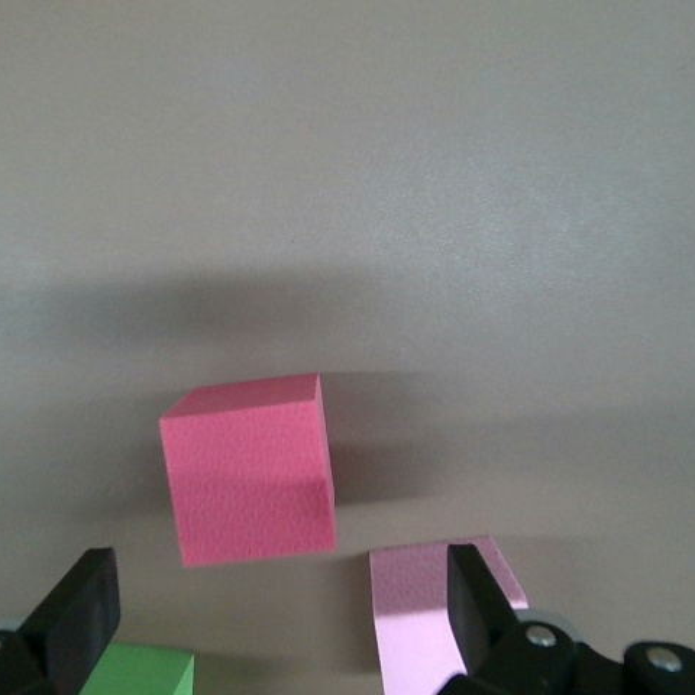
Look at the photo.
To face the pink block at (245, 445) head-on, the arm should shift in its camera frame up.
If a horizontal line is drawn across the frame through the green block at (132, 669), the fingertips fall above it.
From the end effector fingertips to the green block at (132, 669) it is 6.4 in.
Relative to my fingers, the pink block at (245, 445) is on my left.
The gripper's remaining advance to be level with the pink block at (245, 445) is 2.0 in.
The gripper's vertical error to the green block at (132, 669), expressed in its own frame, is 4.2 in down.
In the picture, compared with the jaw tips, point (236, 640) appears lower.
